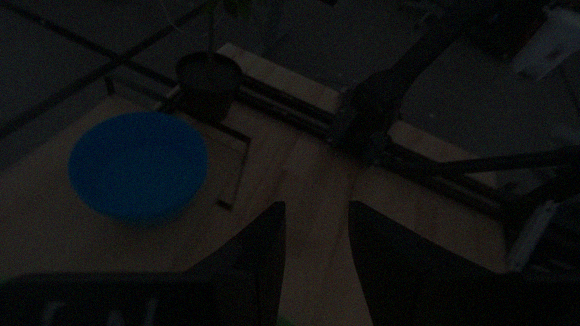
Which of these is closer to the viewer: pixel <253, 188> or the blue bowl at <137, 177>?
blue bowl at <137, 177>

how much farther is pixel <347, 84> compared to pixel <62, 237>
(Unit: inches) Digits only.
80.2

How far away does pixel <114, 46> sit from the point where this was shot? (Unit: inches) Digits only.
74.6

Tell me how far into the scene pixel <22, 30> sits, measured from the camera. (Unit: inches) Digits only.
69.3

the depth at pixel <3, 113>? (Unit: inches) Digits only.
55.3

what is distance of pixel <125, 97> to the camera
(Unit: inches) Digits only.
15.3

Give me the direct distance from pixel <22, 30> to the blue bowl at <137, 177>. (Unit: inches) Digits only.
87.6

